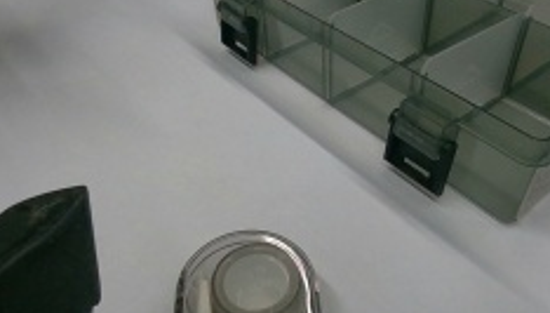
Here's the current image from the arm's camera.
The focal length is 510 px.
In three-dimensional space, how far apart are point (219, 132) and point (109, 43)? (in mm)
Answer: 107
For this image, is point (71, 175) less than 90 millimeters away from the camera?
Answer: No
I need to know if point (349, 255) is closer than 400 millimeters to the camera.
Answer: Yes
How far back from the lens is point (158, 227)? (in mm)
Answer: 189
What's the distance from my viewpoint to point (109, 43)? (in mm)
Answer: 291
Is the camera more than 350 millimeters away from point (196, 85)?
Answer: No
